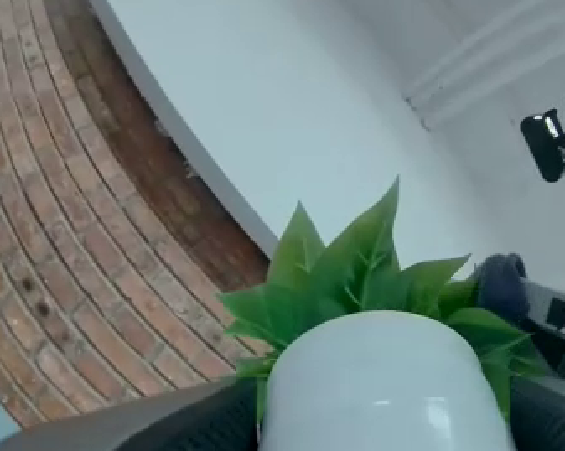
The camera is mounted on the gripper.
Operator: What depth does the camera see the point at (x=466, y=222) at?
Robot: 120.2 cm
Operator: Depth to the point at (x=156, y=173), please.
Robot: 68.9 cm
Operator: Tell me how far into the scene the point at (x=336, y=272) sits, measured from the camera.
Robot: 10.4 cm
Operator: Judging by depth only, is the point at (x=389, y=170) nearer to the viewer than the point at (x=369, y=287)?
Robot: No
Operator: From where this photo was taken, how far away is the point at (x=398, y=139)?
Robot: 111.6 cm
